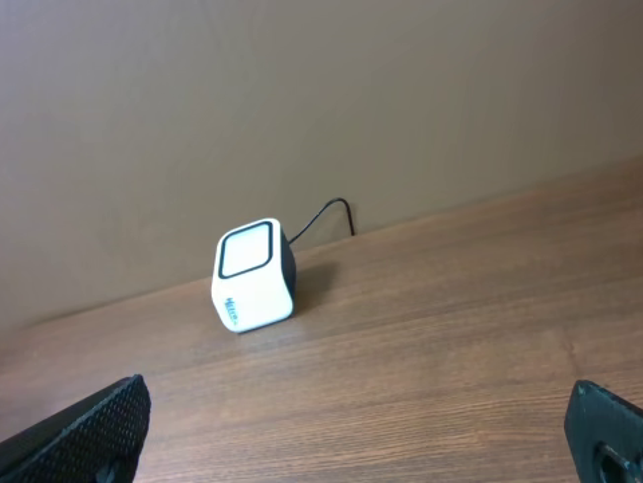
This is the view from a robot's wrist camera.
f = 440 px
estimated depth of pixel (x=247, y=342) (millimeters): 503
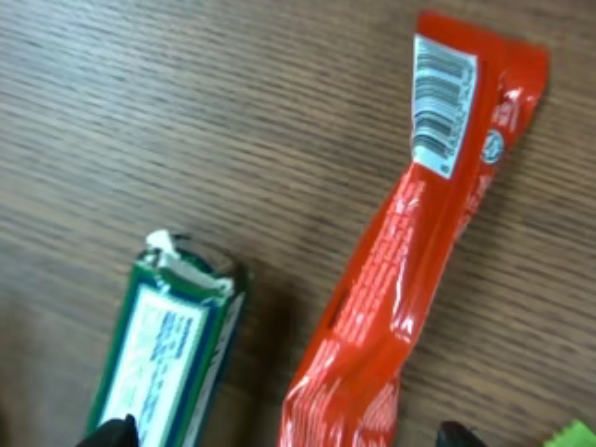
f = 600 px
estimated depth of pixel (x=482, y=342) (millimeters): 155
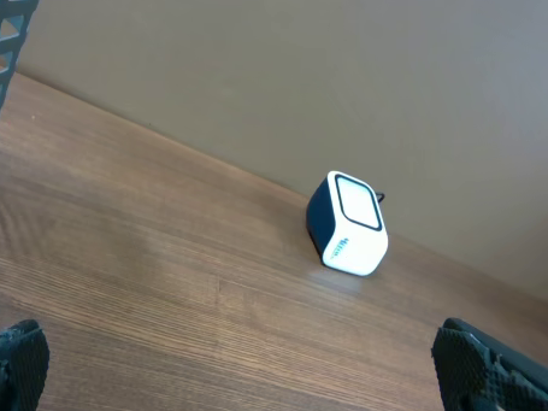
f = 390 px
estimated depth of pixel (x=359, y=239) (millimeters): 508
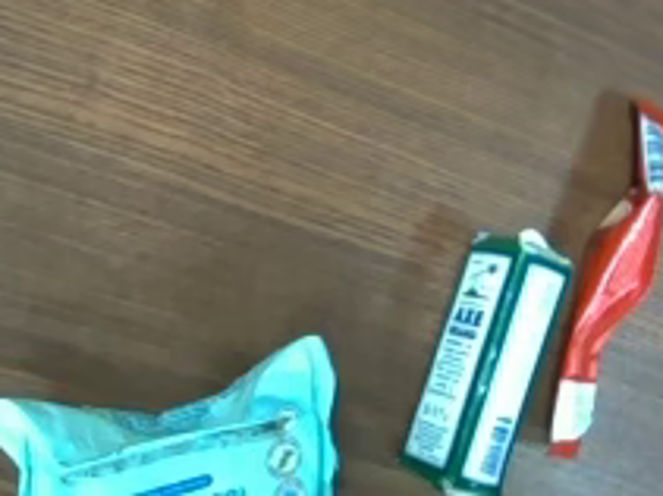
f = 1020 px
estimated depth of pixel (x=432, y=258) (millimeters): 411
